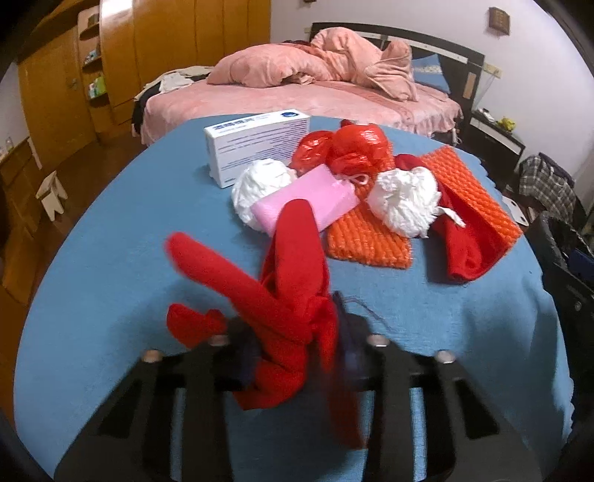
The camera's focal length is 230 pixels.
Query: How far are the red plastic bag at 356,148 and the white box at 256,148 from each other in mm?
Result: 95 mm.
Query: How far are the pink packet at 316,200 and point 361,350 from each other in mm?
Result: 101 mm.
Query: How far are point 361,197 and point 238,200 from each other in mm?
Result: 98 mm.
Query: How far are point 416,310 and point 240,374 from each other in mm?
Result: 120 mm.
